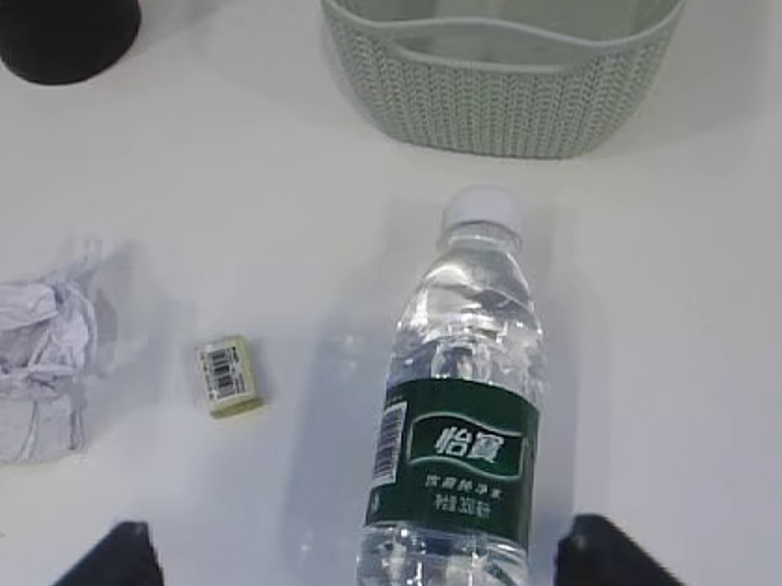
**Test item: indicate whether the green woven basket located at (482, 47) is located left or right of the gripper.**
right

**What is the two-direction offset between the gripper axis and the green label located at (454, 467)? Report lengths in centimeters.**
3.8 centimeters to the right, 9.3 centimeters down

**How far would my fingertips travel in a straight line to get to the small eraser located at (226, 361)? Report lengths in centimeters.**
27.9 centimeters

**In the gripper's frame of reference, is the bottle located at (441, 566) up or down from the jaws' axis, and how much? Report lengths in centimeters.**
11.8 centimeters down

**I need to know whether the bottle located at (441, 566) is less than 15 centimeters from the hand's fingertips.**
nope

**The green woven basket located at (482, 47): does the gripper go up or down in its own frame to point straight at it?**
up

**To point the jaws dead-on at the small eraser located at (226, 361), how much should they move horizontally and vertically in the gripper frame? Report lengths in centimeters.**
4.9 centimeters to the left, 9.2 centimeters down

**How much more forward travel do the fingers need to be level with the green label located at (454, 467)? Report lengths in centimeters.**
17.0 centimeters

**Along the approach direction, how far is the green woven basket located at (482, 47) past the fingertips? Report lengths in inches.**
10.6 inches

